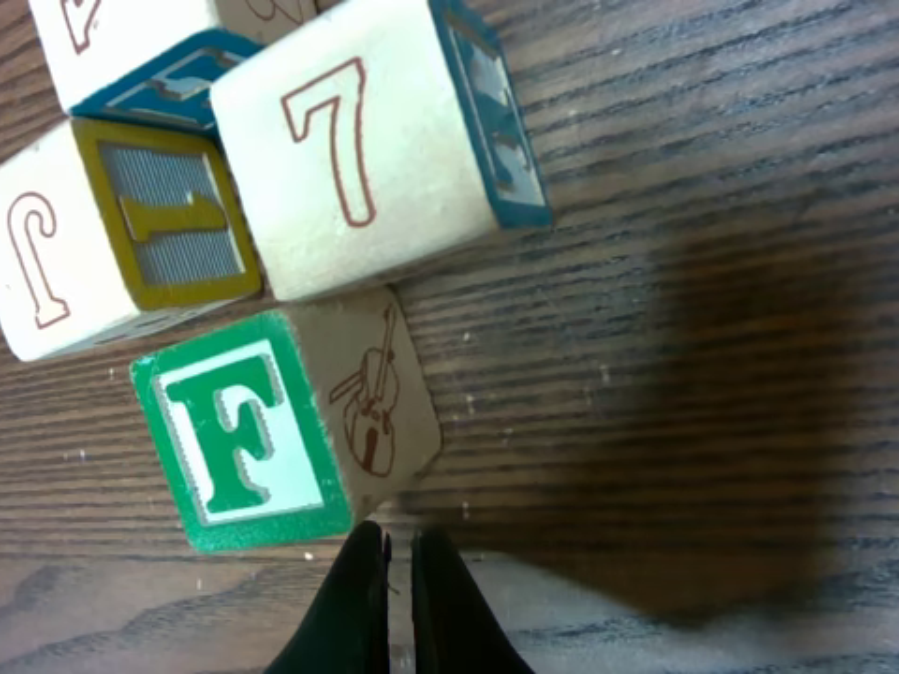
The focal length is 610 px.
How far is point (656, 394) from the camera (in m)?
0.09
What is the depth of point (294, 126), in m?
0.07
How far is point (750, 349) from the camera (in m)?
0.08
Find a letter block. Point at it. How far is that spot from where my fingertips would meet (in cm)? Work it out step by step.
Where the fingertips would meet: at (414, 557), depth ≈ 9.5 cm
Letter block: at (285, 403), depth ≈ 7.8 cm
Ahead = object depth - fingertip depth = 7.8 - 9.5 = -1.7 cm
Right of the fingertips ≈ -1.6 cm
Down from the fingertips ≈ -2.6 cm
Distance = sqrt(ahead^2 + right^2 + down^2) = sqrt((-1.7)^2 + (-1.6)^2 + (-2.6)^2) = 3.5 cm
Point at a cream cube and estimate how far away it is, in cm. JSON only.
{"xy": [107, 227], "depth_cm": 8.6}
